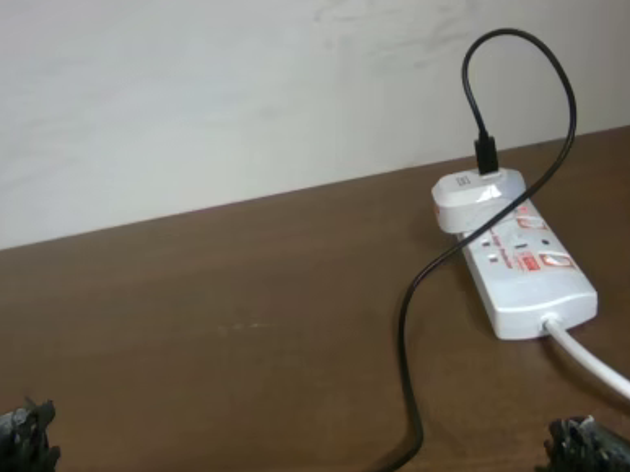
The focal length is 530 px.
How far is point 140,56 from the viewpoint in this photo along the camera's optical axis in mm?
564

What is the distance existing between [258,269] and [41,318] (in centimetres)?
21.9

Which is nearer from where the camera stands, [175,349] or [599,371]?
[599,371]

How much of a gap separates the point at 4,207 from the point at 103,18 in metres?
0.281

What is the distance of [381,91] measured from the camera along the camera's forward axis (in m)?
0.578

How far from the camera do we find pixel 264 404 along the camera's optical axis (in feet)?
1.118

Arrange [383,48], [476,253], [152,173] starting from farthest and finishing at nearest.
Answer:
1. [152,173]
2. [383,48]
3. [476,253]

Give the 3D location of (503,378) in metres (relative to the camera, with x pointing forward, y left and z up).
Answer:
(0.316, -0.113, -0.085)

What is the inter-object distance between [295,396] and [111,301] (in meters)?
0.247

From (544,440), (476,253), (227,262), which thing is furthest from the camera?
(227,262)

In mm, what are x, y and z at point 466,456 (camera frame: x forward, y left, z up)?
(276, -79, -116)

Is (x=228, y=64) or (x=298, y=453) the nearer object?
(x=298, y=453)

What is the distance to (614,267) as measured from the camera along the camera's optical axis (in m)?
0.381

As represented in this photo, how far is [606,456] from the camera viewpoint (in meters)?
0.079

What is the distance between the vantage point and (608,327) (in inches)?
13.07

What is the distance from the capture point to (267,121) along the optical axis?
1.954ft

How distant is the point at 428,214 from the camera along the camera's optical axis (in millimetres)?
512

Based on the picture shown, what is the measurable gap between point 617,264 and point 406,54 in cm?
30.0

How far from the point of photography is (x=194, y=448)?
1.056ft

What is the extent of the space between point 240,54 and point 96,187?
243 mm

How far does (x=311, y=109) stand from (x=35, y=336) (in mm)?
362

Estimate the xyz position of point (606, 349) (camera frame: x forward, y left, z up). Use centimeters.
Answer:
(31.8, -17.5, -6.8)

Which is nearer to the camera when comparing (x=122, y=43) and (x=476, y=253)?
(x=476, y=253)
